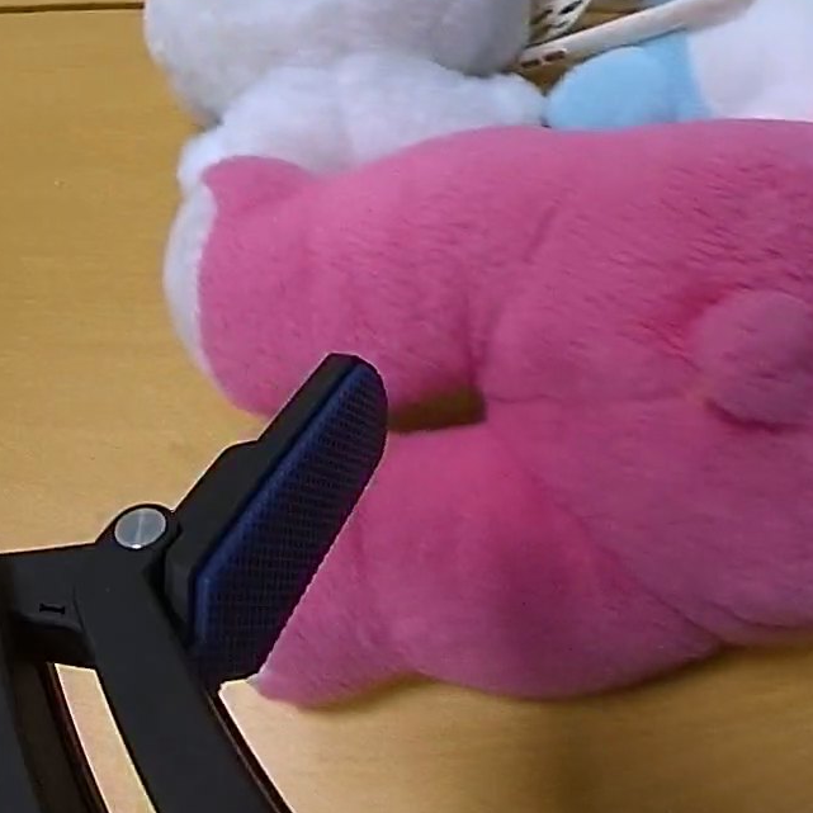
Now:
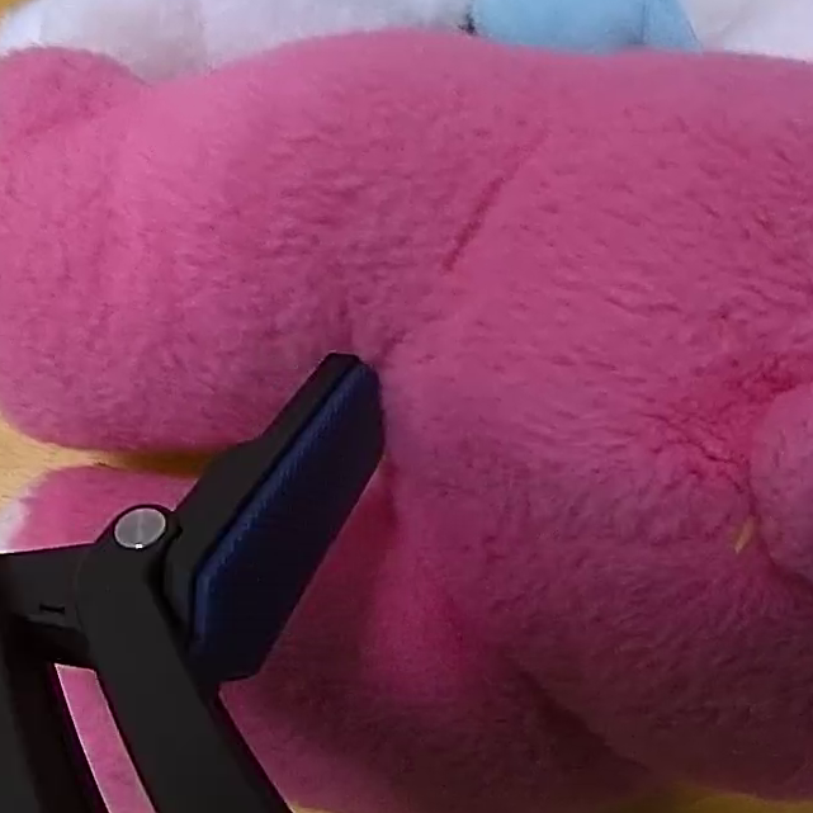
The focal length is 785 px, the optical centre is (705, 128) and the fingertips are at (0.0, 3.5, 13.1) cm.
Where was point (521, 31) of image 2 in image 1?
[582, 122]
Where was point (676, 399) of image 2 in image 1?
[653, 314]
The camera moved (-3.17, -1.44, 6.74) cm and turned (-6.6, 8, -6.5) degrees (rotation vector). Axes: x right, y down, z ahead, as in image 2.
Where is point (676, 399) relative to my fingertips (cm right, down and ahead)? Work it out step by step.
In image 1: (653, 314)
Lens distortion: small
Corrected for the turn = (653, 314) rotated by (6.6, -8, 6.5) degrees = (528, 210)
Parallax in y = 210 − 399 = -189 px
Pixels from centre = 210 − 128 = 82 px
Depth = (focal length × move down − pixels from centre × move ahead) / parallax = (785 × (-1.44) − 82 × 6.74) / (-189) = (-1130.4 − 552.68) / (-189) = -1683.08 / (-189) = 8.9 cm
Right of the camera = (x − centre x) × depth / focal length = (676 − 705) × 8.9 / 785 = -0.3 cm
Down from the camera = (y − centre y) × depth / focal length = (399 − 128) × 8.9 / 785 = 3.1 cm
Offset = (right, down, depth) − fingertips = (-0.3, 3.1, 8.9) − (0.0, 3.5, 13.1) = (-0.3, -0.4, -4.2) cm
Is that point where the fingertips would close? maybe
